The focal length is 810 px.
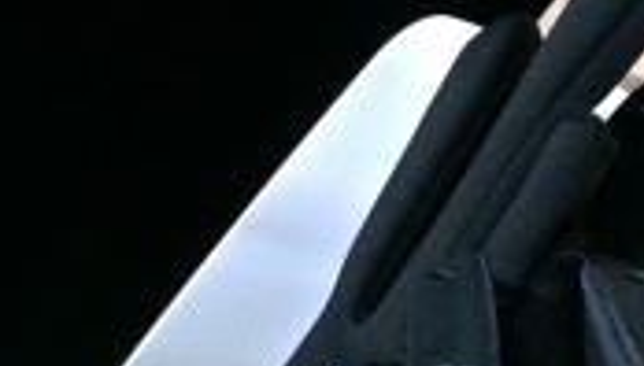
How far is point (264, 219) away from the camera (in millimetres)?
426

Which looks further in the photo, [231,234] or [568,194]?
[231,234]

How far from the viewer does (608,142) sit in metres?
0.096

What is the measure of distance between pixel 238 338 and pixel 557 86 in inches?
13.80

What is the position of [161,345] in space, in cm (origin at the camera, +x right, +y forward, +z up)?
(-8.1, 42.8, -8.5)

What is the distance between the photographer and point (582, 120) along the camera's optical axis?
0.327 feet

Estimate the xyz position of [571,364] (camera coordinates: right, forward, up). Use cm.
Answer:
(2.9, 8.9, -2.1)

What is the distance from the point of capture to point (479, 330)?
0.081m

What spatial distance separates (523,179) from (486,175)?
0.036 feet

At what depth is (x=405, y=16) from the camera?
1.072 metres

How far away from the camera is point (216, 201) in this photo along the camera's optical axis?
1.084 metres

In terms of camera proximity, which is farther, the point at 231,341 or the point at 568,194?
the point at 231,341

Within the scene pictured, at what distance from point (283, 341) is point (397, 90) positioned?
5.91 inches

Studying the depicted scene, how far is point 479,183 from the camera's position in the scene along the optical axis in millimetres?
118

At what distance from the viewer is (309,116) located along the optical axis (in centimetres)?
108.4

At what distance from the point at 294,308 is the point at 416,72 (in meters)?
0.143

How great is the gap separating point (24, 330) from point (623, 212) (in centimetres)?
104.6

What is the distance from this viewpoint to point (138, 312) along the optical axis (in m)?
1.102

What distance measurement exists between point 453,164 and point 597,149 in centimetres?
4.4

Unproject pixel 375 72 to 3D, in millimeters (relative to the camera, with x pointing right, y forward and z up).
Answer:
(29, 416, 56)
